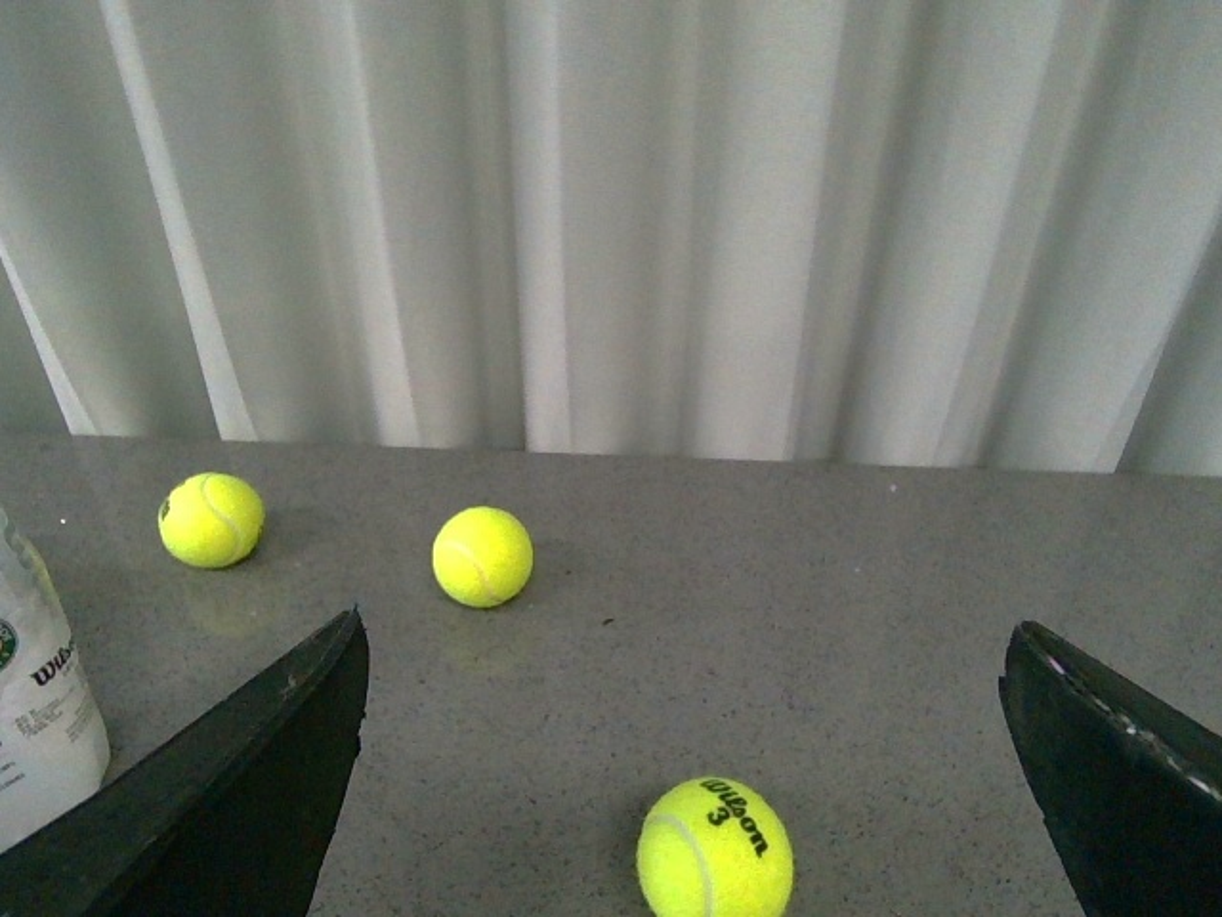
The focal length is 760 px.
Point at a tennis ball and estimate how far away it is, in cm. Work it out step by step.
Location: (715, 858)
Edge pixels: (638, 847), (789, 847)
Size in pixels = 789 - 638 = 151 px
Physical size ~ 6.5 cm
Distance from the camera = focal length * physical size / size in pixels = 760 * 6.5 / 151 = 32.7 cm
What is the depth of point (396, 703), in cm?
44.7
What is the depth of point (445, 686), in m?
0.459
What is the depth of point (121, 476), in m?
0.649
